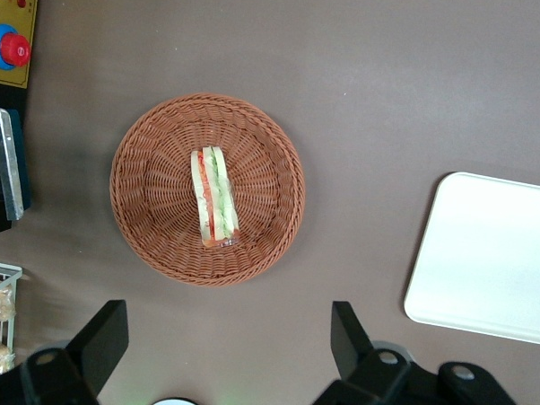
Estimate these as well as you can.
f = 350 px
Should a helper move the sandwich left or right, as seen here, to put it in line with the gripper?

right

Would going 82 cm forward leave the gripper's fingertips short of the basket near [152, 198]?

no

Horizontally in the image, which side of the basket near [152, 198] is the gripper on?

right

